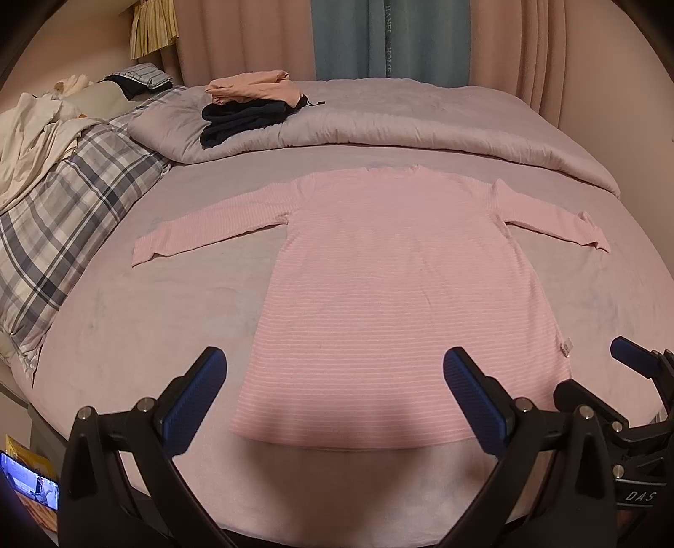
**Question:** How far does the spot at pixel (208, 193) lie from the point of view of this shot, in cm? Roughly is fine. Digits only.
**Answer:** 39

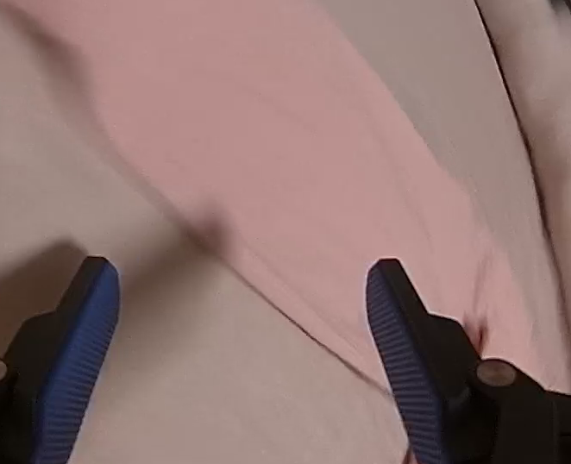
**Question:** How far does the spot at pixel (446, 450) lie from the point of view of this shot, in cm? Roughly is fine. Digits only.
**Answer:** 7

